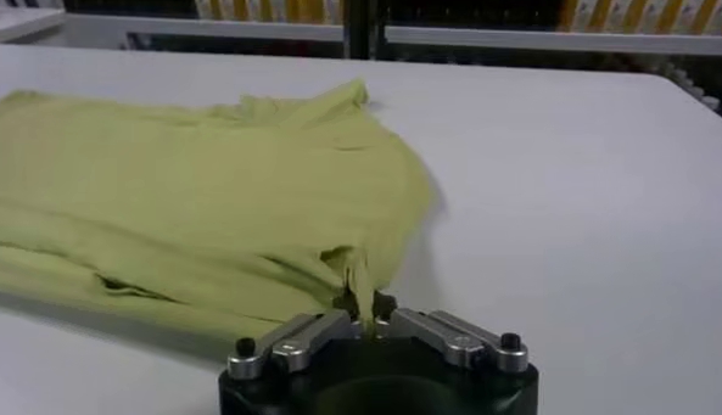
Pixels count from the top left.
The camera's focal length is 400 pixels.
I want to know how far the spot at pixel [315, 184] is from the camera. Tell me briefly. Depth: 34.2 centimetres.
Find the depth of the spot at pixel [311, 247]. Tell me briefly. About 27.2 centimetres from the camera.
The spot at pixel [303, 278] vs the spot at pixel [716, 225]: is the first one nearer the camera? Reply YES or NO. YES.
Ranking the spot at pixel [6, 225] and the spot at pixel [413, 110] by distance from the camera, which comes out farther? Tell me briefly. I'd go with the spot at pixel [413, 110].
